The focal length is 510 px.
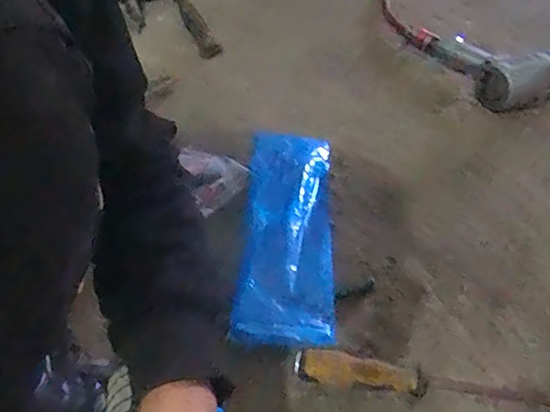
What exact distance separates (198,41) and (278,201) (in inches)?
18.66

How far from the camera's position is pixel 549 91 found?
71.1 centimetres

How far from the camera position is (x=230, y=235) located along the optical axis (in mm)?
632

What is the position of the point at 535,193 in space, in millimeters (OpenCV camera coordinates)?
(329, -15, 636)

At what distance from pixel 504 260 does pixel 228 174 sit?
1.182 feet

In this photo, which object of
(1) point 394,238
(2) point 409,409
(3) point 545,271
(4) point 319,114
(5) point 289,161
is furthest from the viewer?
(4) point 319,114

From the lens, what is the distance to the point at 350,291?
1.872 ft

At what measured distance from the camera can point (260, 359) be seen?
506 millimetres

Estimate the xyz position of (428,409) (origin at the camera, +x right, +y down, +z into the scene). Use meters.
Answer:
(0.141, 0.188, 0.453)

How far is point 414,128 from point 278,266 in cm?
35.3

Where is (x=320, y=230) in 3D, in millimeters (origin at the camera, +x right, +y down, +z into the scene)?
(55, 30, 618)

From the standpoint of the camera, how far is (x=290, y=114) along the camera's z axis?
0.833m

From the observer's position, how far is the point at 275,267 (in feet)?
1.892

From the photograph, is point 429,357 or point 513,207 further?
point 513,207

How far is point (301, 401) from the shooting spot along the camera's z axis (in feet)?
1.559

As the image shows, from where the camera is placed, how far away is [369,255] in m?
0.599

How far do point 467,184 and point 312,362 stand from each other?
1.126 ft

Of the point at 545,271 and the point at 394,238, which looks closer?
the point at 545,271

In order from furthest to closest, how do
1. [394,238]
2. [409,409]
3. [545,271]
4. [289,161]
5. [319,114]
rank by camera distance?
[319,114] → [289,161] → [394,238] → [545,271] → [409,409]

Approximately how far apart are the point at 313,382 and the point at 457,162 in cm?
39.6

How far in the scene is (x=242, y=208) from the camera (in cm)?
66.0

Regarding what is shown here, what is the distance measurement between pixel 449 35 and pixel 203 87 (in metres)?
0.444

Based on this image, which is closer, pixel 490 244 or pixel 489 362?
pixel 489 362
